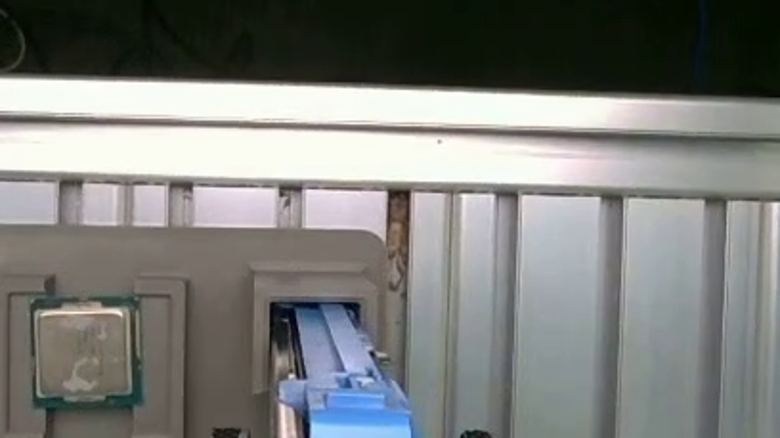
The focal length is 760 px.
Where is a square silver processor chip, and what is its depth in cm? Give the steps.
Pixel: (85, 356)
Endpoints: (84, 301), (84, 402)
Apparent span = 402 − 301 = 101 px
True span ≈ 3.5 cm
Distance from the camera = focal length × true span / apparent span = 760 × 3.5 / 101 = 26.3 cm
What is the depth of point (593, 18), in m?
1.134
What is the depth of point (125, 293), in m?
0.262
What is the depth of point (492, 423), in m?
0.281
